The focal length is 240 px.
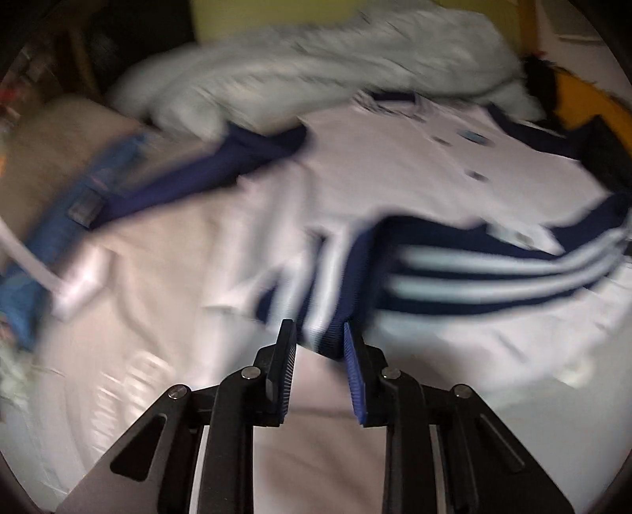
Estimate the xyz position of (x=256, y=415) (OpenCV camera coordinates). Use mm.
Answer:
(-18, 47, 63)

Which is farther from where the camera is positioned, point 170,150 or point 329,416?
point 170,150

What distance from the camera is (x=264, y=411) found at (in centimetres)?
6.4

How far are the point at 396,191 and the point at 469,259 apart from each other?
0.403 feet

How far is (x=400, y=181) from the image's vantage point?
26.3cm

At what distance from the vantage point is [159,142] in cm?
56.7

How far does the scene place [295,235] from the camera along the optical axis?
0.225m

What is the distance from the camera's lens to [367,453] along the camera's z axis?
0.103 metres

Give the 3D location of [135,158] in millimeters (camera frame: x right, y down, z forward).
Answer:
(-544, -320, 534)

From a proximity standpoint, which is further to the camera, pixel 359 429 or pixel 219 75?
pixel 219 75

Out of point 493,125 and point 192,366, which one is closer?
point 192,366

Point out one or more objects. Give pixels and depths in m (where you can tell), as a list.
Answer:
- white jacket (395,182): 0.264 m
- pillow (51,158)

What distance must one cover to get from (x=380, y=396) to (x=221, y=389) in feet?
0.164

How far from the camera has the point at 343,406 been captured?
0.123m

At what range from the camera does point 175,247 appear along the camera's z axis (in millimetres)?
251

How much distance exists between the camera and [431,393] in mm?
66

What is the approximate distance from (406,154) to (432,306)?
0.251 metres

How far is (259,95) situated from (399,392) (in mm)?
569
